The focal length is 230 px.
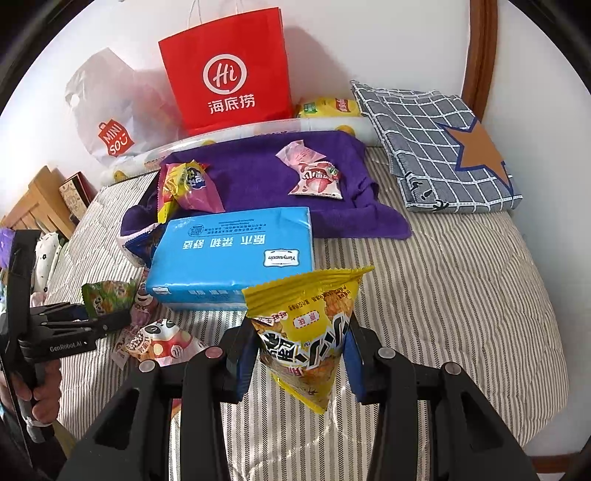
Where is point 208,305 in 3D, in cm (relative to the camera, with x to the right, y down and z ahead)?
(-8.6, 5.1, 19.9)

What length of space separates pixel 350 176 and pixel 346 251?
103mm

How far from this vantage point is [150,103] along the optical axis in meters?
0.322

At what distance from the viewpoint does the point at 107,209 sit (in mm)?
348

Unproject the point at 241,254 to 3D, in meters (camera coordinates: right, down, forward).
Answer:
(-0.047, 0.002, 0.180)

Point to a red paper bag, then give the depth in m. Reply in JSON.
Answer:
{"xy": [229, 74], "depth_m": 0.300}

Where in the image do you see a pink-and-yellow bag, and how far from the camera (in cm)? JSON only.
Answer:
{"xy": [185, 185], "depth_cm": 26.0}

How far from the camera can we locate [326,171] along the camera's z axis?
0.291m

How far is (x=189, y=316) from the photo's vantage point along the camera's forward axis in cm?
21.2

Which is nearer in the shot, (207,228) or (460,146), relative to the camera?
(207,228)

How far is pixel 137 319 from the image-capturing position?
0.193 metres

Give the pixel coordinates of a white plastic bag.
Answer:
(111, 111)

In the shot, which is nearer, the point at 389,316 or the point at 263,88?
the point at 389,316

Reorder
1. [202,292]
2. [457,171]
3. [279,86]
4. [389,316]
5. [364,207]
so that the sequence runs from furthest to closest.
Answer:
[279,86] > [457,171] > [364,207] > [389,316] > [202,292]

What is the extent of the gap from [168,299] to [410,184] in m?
0.302

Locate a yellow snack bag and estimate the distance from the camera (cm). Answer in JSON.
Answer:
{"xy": [307, 315], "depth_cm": 8.2}

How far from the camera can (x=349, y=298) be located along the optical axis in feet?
0.320

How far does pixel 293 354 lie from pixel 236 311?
0.149 metres

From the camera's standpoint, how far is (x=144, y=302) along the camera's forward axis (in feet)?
0.669

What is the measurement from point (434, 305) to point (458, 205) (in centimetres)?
15.0

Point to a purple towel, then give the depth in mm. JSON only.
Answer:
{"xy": [259, 174], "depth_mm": 335}

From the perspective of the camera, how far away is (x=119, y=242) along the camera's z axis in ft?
0.741

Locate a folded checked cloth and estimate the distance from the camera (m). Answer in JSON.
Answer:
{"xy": [436, 148], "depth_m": 0.304}
